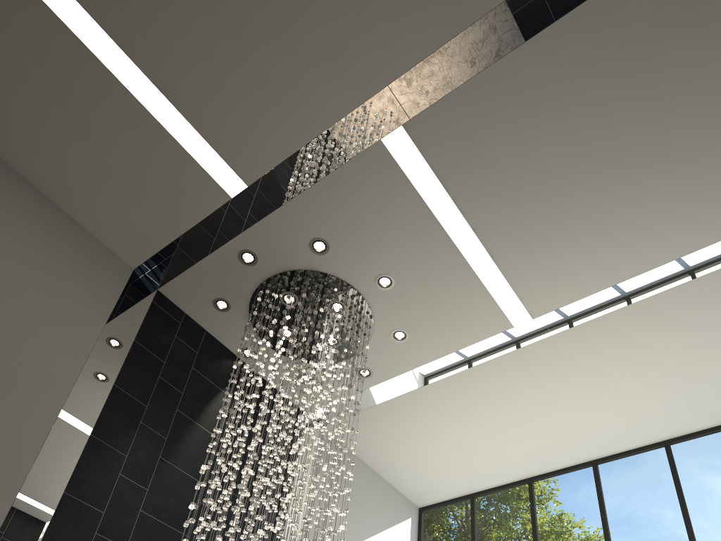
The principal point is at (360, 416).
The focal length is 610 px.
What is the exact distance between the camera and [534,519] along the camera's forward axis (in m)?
7.80

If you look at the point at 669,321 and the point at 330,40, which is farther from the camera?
the point at 669,321

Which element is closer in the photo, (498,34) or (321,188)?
(498,34)

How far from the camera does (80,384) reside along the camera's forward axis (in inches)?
202

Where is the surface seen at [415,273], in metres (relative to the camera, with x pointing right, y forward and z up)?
(0.52, 5.72, 1.34)

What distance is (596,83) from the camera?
4.28 metres

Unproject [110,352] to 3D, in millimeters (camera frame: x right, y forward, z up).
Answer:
(-2255, 5470, 575)

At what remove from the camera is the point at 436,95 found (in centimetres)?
444

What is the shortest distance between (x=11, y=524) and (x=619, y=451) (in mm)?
6561

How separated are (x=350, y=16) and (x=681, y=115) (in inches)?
96.7

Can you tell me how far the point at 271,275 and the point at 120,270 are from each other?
4.77 feet

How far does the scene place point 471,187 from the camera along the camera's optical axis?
4.98 m

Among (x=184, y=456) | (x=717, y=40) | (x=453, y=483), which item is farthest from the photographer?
(x=453, y=483)

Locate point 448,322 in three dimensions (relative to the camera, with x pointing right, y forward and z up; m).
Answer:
(0.89, 6.17, 0.95)

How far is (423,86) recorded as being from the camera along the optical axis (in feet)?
14.4

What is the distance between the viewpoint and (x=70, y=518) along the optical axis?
4679 millimetres

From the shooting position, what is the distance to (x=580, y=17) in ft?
13.0

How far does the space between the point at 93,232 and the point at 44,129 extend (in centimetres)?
98

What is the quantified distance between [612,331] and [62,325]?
16.8 ft

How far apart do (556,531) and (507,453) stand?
3.71 ft

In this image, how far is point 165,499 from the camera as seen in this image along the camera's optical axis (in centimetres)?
546

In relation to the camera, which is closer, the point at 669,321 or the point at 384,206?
the point at 384,206

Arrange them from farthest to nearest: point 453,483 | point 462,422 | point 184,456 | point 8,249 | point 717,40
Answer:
1. point 453,483
2. point 462,422
3. point 184,456
4. point 8,249
5. point 717,40
